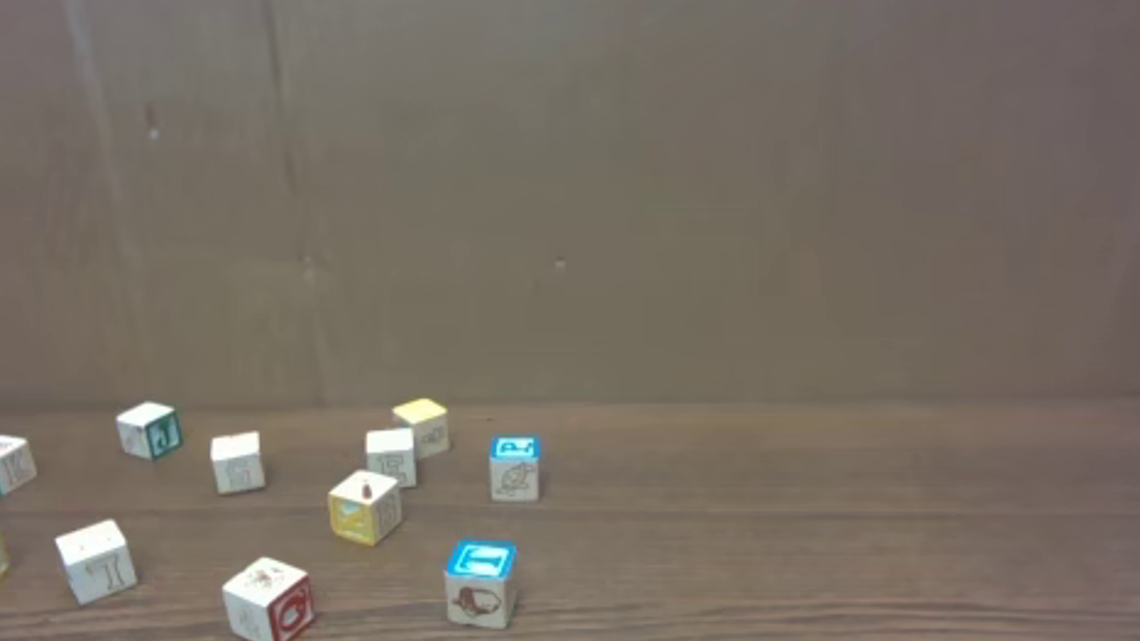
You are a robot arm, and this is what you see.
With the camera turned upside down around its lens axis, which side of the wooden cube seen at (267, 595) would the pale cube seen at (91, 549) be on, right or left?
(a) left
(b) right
(b)

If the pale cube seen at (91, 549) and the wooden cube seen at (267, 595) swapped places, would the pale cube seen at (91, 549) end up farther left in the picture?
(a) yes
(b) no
(b)

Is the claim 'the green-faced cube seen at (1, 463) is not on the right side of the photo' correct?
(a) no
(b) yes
(b)

